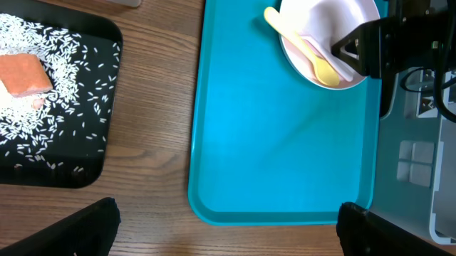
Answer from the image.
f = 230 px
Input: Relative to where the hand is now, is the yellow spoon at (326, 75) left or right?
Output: Right.
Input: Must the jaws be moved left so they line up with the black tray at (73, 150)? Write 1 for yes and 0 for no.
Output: 1
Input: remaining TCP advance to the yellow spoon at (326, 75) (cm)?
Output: 28.2 cm.
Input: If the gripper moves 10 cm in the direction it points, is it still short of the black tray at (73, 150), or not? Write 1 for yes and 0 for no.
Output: 1
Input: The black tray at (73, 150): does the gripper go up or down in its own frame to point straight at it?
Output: Down.
